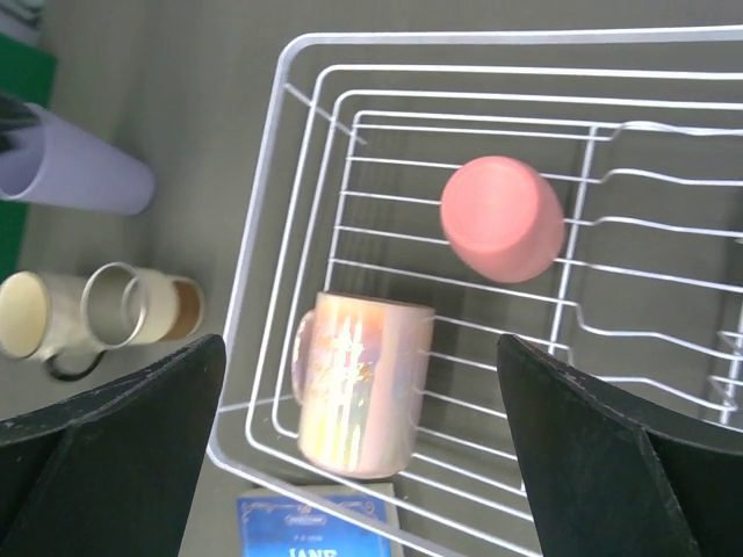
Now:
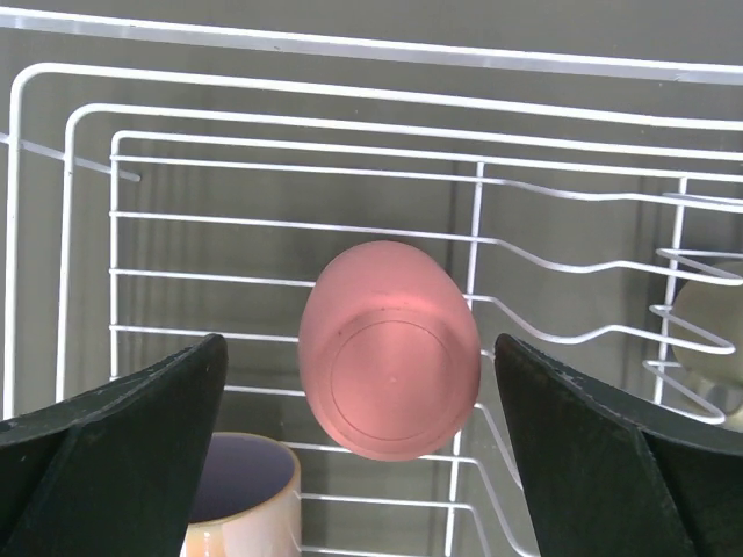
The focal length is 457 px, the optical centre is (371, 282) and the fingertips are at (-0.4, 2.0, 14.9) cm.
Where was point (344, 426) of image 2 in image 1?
[457, 226]
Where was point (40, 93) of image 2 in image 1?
[328, 82]
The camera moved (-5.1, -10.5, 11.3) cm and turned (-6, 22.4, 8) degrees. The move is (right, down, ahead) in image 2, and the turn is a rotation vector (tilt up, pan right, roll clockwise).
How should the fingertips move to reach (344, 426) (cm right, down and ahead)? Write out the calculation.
Match in image 1: (457, 226)
Lens distortion: small
Without the rotation = (457, 226) rotated by (6, -22.4, -8) degrees = (264, 177)
Parallax in y = 177 − 426 = -249 px
Pixels from centre = 177 − 282 = -105 px
Depth = (focal length × move down − pixels from centre × move ahead) / parallax = (457 × (-10.5) − (-105) × 11.3) / (-249) = (-4798.5 − (-1186.5)) / (-249) = -3612 / (-249) = 14.5 cm
Right of the camera = (x − centre x) × depth / focal length = (344 − 371) × 14.5 / 457 = -0.9 cm
Down from the camera = (y − centre y) × depth / focal length = (426 − 282) × 14.5 / 457 = 4.6 cm
From the fingertips = (right, down, depth) − fingertips = (-0.9, 4.6, 14.5) − (-0.4, 2.0, 14.9) = (-0.5, 2.6, -0.4) cm
Is that point where the fingertips would close? maybe
